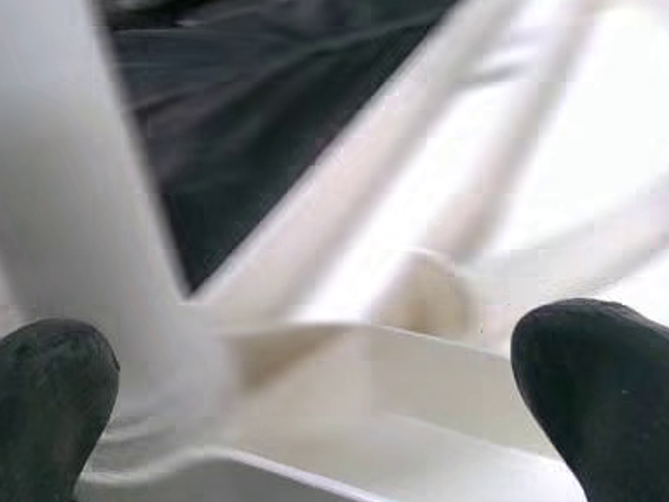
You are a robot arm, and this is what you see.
Which one's further back, the surface at 284,89 or the surface at 288,305?
I'd go with the surface at 284,89.
How do the surface at 60,462 and the surface at 427,112 compare, which is closer to the camera?
The surface at 60,462 is nearer the lens.
Say the depth of the surface at 63,454.
Roughly 80 millimeters from the viewpoint.
